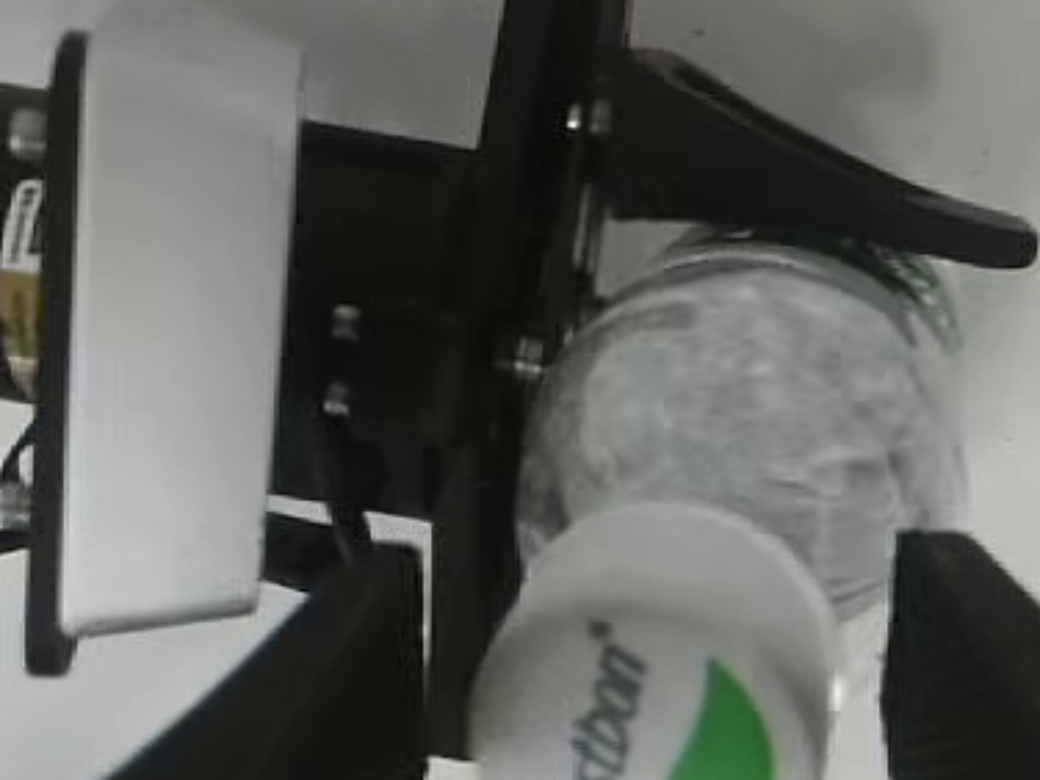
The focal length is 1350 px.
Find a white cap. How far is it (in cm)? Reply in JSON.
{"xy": [654, 690], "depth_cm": 10.6}
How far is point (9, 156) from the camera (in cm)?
20.4
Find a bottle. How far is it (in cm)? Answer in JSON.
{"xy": [739, 435], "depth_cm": 16.0}
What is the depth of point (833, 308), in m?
0.174
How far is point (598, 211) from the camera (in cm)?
21.4
